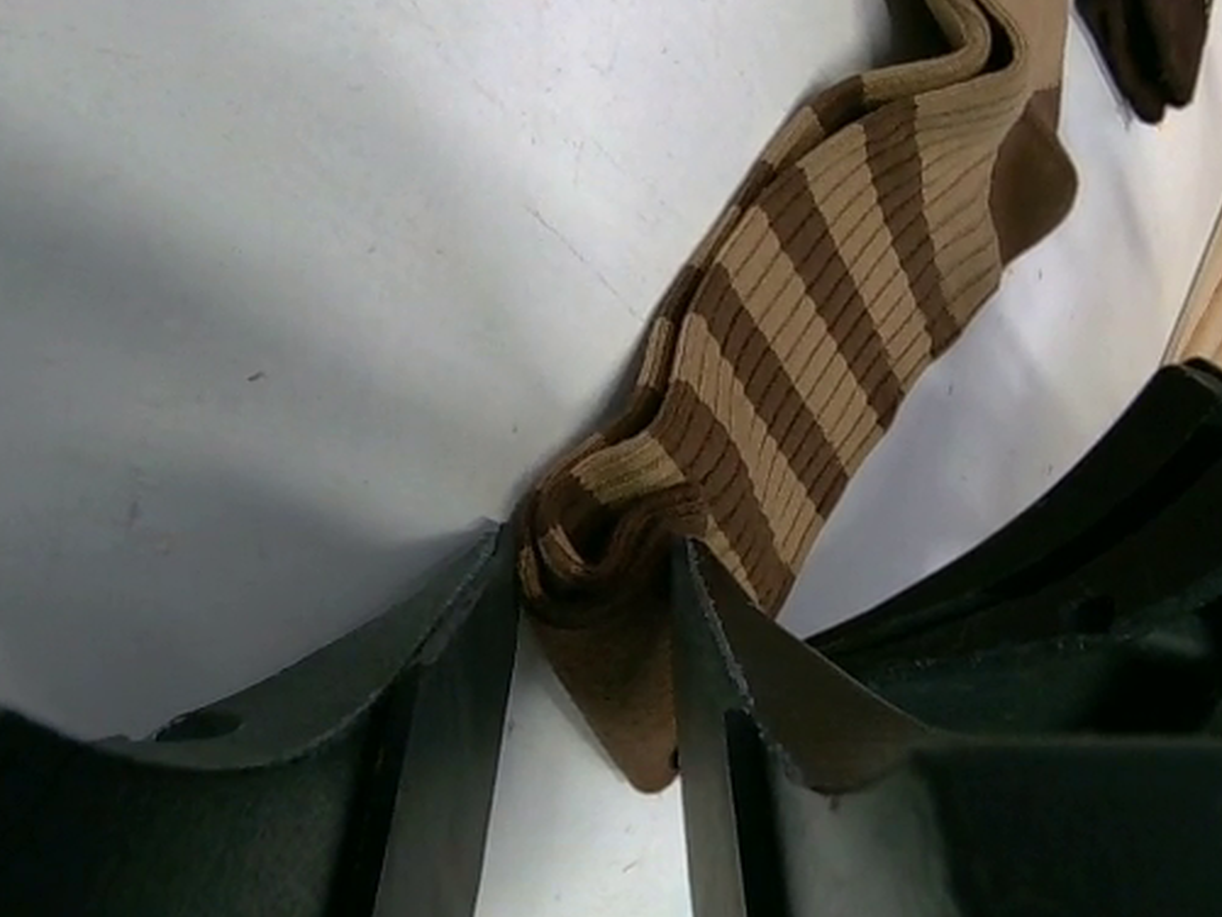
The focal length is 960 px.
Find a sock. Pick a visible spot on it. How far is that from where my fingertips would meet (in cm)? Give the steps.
Where the fingertips would meet: at (587, 553), depth ≈ 14.9 cm
Sock: at (850, 262), depth ≈ 18.9 cm
Forward = object depth − fingertip depth = 18.9 − 14.9 = 4.0 cm
Right of the fingertips ≈ 5.0 cm
Down from the fingertips ≈ -5.3 cm
Total distance = √(forward² + right² + down²) = √(4.0² + 5.0² + (-5.3)²) = 8.3 cm
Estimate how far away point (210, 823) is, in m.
0.05
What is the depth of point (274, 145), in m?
0.11
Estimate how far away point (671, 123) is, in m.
0.15
